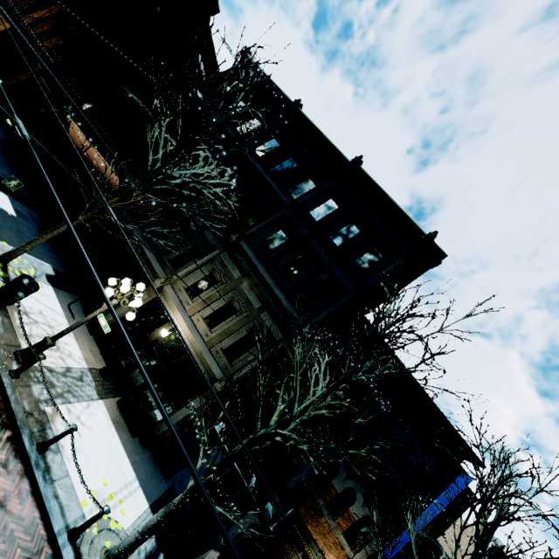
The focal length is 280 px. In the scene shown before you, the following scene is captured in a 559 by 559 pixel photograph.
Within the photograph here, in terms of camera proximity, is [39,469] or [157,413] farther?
[157,413]

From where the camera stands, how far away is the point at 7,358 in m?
7.23

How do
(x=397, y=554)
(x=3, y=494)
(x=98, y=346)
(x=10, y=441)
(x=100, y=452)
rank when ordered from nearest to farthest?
(x=3, y=494) → (x=10, y=441) → (x=100, y=452) → (x=397, y=554) → (x=98, y=346)

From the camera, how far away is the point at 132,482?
28.4 ft

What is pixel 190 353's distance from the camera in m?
2.94

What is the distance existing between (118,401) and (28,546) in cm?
511

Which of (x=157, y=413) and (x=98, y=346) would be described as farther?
(x=98, y=346)

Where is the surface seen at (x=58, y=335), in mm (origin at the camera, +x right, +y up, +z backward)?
(-6115, -1562, -7750)

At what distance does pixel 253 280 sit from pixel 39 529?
9008 mm

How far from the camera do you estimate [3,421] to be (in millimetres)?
6324

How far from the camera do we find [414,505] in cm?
977

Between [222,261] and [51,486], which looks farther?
[222,261]

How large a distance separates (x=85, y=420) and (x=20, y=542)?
336cm

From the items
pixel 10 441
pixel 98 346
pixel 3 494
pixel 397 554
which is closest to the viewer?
pixel 3 494

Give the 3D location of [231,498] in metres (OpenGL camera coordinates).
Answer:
(-2.47, -11.36, -14.51)

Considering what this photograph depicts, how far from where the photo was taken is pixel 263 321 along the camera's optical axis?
11609 mm

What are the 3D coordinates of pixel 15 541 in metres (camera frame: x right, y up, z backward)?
(-4.92, -4.89, -5.20)

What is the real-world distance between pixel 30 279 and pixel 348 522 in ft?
43.1

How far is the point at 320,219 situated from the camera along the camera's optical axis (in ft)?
43.7

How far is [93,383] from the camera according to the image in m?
9.86

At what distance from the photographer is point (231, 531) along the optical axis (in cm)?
957

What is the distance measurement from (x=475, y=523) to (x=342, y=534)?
5096mm

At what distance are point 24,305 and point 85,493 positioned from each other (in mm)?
5979
